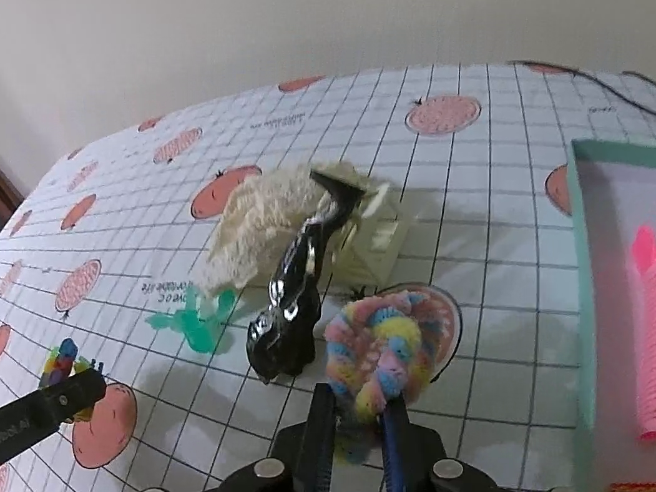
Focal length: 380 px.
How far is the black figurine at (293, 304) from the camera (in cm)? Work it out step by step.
True span: about 10.1 cm
Edges: (270, 381), (331, 177)
Span in the image = sqrt((331 - 270)^2 + (381 - 177)^2) = 213 px
Depth = focal length * true span / span in the image = 380 * 10.1 / 213 = 18.0 cm
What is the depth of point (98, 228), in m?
0.370
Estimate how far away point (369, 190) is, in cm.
19.8
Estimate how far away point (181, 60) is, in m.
0.486
